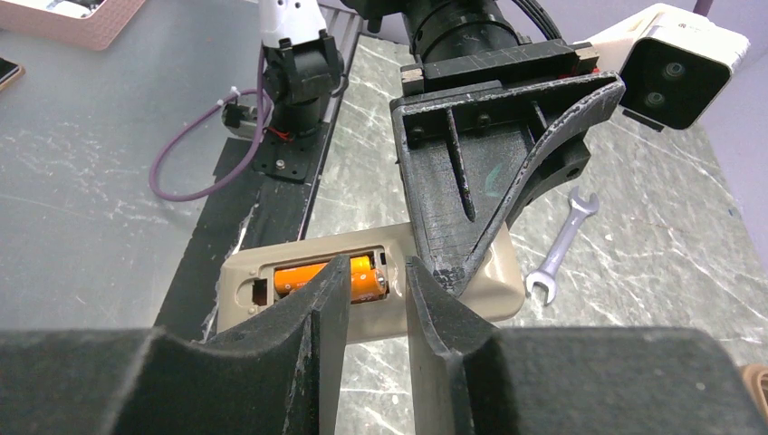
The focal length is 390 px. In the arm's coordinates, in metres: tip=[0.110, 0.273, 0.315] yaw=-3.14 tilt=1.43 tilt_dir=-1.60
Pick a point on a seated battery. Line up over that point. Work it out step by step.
Seated battery: pixel (292, 278)
Going straight down, the gripper lands at: (371, 276)
Error right in the image ≈ -0.032 m
Error up in the image ≈ 0.002 m
Image right, in the arm's axes = (cos(yaw), sin(yaw)) = (cos(-3.14), sin(-3.14)) = (-1.000, -0.002)
Image up, in the arm's axes = (-sin(yaw), cos(yaw)) = (0.002, -1.000)
Move = error right · image right + error up · image up = -0.032 · (-1.000, -0.002) + 0.002 · (0.002, -1.000) = (0.032, -0.002) m
New position = tip + move = (0.110, 0.273) + (0.032, -0.002) = (0.142, 0.271) m
Distance to move = √(0.032² + (-0.002)²) = 0.032 m
Lined up before moving (within 0.02 m)? 0.032 ≥ 0.02, so no
